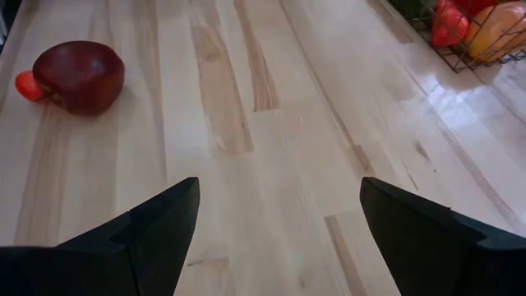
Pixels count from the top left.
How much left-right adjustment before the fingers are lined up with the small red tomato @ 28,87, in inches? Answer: 9.7 in left
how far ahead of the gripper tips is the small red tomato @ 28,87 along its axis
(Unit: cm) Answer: 17.5 cm
